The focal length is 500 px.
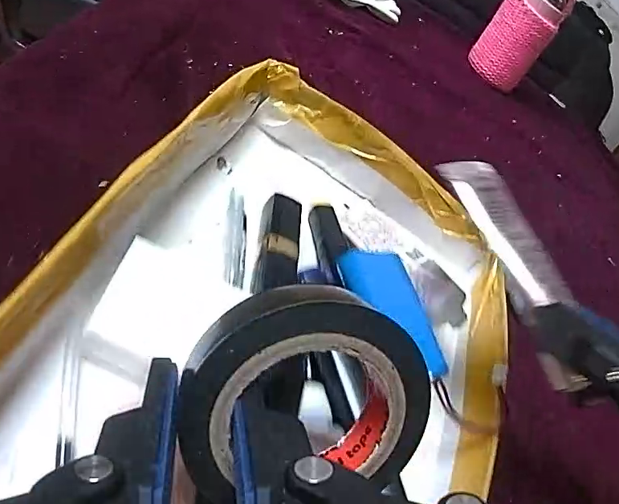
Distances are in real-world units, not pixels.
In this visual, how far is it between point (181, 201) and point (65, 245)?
0.10 m

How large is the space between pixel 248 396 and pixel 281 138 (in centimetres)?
21.9

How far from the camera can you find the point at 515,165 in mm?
494

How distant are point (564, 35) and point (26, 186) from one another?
5.776ft

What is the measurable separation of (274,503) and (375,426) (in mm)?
52

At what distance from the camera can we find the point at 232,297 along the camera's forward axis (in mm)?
185

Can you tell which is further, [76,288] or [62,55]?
[62,55]

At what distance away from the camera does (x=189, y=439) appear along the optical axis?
0.342 feet

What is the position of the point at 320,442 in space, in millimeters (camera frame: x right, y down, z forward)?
(6, 61, 153)

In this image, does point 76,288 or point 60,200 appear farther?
point 60,200

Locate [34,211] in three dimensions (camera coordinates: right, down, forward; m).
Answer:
(-0.119, -0.018, 0.190)

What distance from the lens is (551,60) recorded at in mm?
1485

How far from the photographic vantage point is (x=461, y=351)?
270 mm

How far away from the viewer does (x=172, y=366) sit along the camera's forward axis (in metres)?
0.11

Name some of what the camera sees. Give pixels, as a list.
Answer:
- tape roll (309,384)

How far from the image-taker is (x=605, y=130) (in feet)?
5.73

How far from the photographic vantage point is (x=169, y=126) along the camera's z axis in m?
0.27
